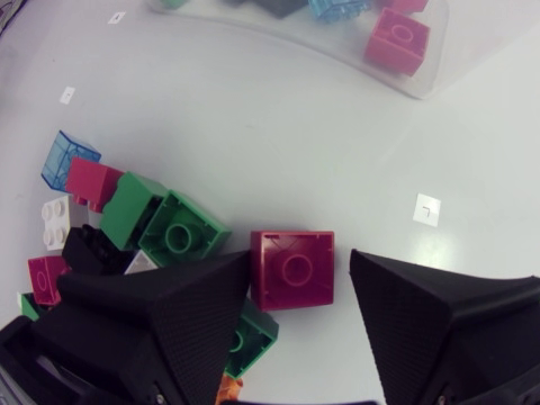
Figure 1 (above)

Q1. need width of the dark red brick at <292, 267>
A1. Approximately 3.6 cm.

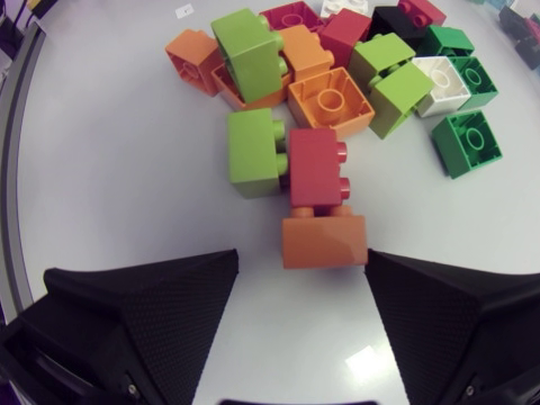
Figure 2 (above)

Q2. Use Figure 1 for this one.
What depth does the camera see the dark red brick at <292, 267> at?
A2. Approximately 10.8 cm.

